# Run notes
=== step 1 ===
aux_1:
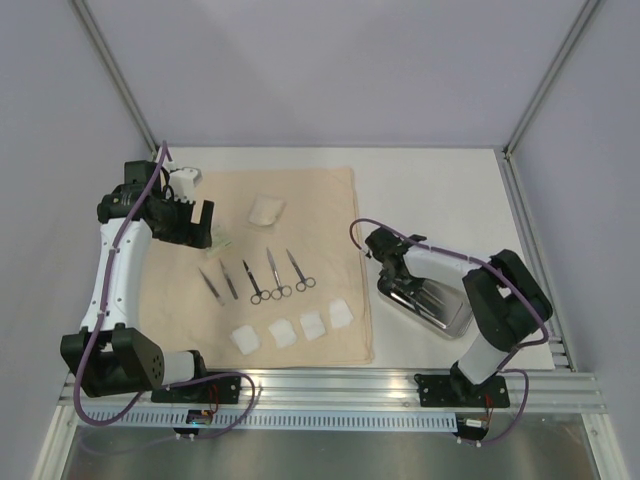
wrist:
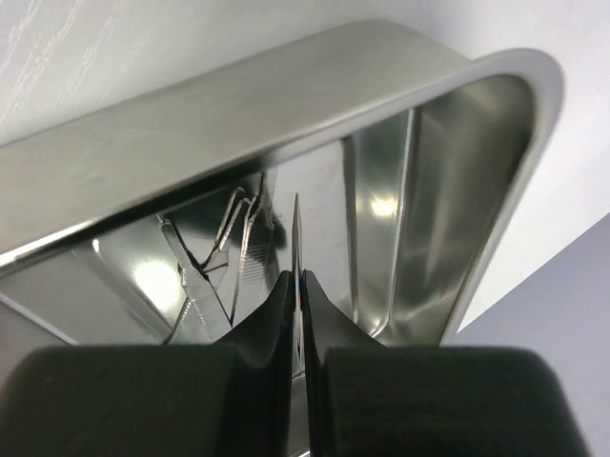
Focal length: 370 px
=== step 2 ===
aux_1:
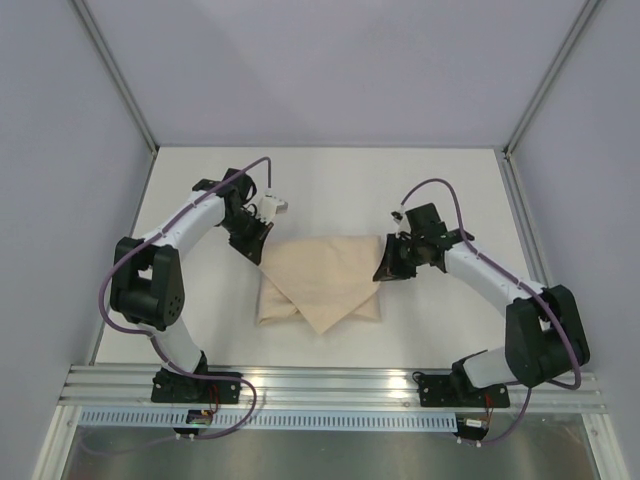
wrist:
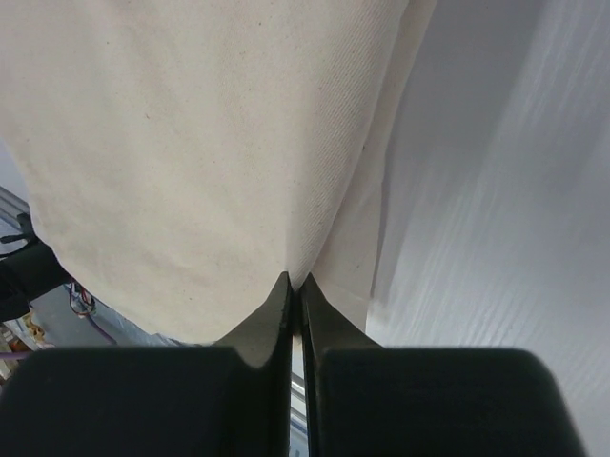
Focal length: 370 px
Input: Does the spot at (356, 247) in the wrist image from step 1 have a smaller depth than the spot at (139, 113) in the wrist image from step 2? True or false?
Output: True
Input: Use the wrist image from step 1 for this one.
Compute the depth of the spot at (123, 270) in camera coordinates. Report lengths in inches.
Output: Approximately 4.7 inches
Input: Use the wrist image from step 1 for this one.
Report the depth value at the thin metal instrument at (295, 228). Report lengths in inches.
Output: Approximately 5.7 inches
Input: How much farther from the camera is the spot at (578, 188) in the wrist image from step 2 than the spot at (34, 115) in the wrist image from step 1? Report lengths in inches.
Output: 2.4 inches
